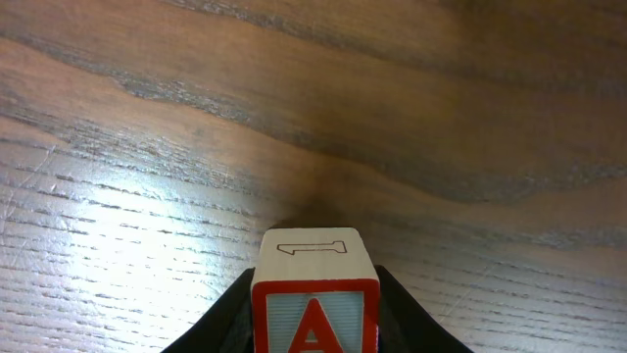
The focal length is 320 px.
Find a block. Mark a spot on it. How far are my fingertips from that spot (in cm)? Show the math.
Where the fingertips would meet: at (309, 292), depth ≈ 9.5 cm
Block: at (314, 287), depth ≈ 7.3 cm
Ahead = object depth − fingertip depth = 7.3 − 9.5 = -2.2 cm
Right of the fingertips ≈ 0.1 cm
Down from the fingertips ≈ -0.9 cm
Straight-line distance = √(ahead² + right² + down²) = √((-2.2)² + 0.1² + (-0.9)²) = 2.4 cm
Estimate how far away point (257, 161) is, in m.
0.09
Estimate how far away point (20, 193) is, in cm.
9.2
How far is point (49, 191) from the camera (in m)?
0.09
